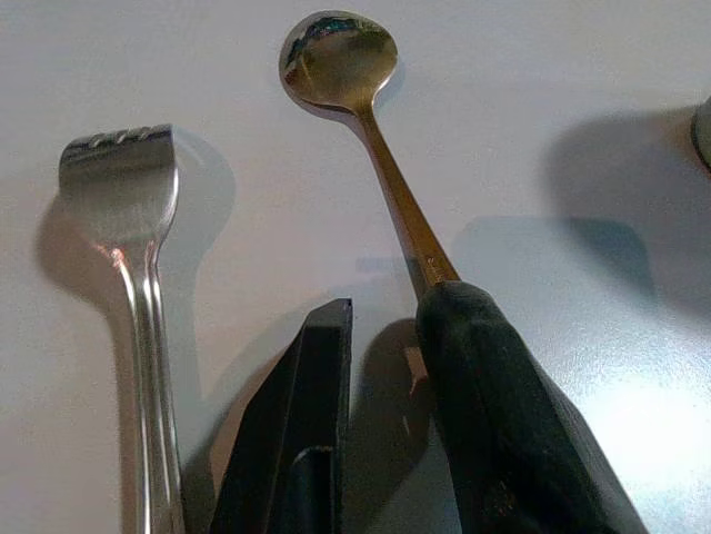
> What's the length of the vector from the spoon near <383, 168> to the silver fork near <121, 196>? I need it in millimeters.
Roughly 71 millimeters.
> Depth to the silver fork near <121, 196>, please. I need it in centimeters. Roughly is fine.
Somewhere near 11 centimeters.
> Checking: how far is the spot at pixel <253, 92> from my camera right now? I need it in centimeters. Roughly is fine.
Somewhere near 16 centimeters.
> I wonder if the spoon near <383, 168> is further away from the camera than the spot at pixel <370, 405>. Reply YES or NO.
YES.
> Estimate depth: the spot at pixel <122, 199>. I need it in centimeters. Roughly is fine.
It's 11 centimeters away.
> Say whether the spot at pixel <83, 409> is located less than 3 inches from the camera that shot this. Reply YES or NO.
NO.
